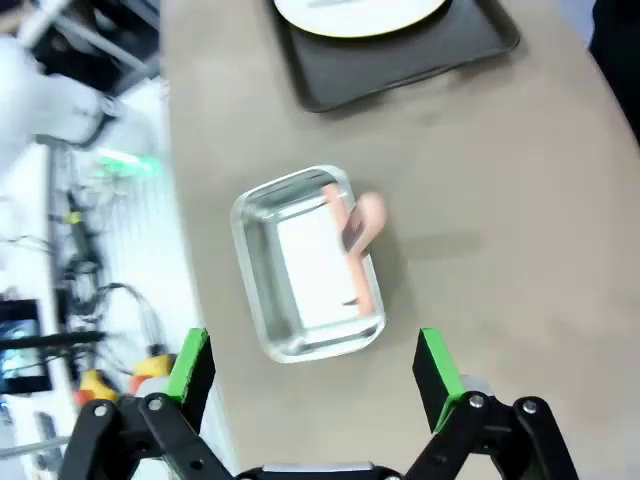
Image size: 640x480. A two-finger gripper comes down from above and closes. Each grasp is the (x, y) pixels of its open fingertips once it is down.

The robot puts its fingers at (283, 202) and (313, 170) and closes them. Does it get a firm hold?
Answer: No

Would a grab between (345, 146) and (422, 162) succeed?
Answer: No

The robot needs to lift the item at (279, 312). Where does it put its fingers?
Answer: [[340, 302], [397, 318]]

